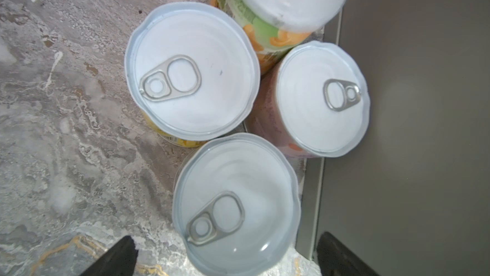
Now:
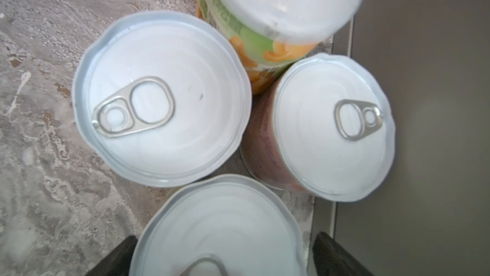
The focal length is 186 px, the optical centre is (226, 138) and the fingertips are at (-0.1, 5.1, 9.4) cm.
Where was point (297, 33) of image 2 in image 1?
[297, 23]
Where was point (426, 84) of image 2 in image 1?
[395, 68]
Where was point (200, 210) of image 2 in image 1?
[222, 160]
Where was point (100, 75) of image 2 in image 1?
[142, 53]
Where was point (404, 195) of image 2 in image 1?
[375, 153]
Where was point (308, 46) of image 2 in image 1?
[305, 34]
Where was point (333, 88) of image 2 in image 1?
[323, 69]
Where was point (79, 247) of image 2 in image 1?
[111, 202]
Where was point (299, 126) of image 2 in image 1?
[296, 98]
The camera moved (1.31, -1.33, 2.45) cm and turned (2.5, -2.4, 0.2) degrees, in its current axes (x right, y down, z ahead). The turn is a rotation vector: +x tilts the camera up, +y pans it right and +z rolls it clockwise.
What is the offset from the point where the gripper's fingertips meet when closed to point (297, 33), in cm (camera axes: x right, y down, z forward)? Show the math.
In image 1: (297, 23)
Lens distortion: small
Corrected for the turn = (297, 23) rotated by (-2.5, 2.4, -0.2) degrees = (304, 32)
Parallax in x = 304 - 297 = 7 px, too small to triangulate
Estimated depth: about 7.4 cm
Right of the camera: about 2.9 cm
Down from the camera: about -3.9 cm
From the fingertips = (right, down, depth) - fingertips = (2.9, -3.9, 7.4) - (-0.1, 5.1, 9.4) = (3.0, -9.0, -2.0) cm
If I closed now, would that point be between the fingertips? no
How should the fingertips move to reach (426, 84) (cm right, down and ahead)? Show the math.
In image 1: (395, 68)
Lens distortion: small
Corrected for the turn = (395, 68) rotated by (-2.5, 2.4, -0.2) degrees = (407, 74)
Parallax in x = 407 - 426 = -19 px
Pixels from centre = 407 - 226 = 181 px
Depth = (focal length * move right - pixels from centre * move ahead) / parallax = (186 * 1.31 - 181 * 2.45) / (-19) = (243.66 - 443.45) / (-19) = -199.79 / (-19) = 10.5 cm
Right of the camera: about 11.4 cm
Down from the camera: about -2.9 cm
From the fingertips = (right, down, depth) - fingertips = (11.4, -2.9, 10.5) - (-0.1, 5.1, 9.4) = (11.5, -8.0, 1.1) cm
If I closed now, would that point be between the fingertips? no
